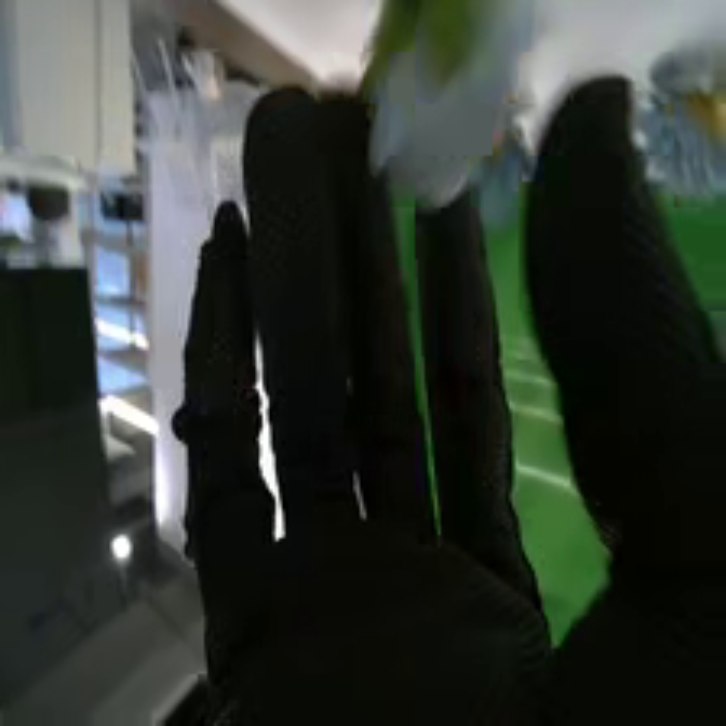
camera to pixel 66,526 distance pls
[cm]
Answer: Around 70 cm.
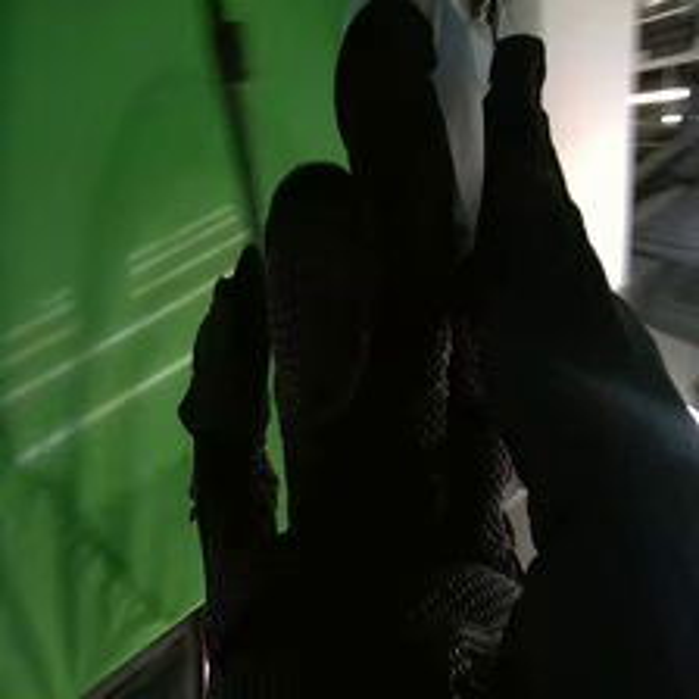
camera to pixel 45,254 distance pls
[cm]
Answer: Around 102 cm.
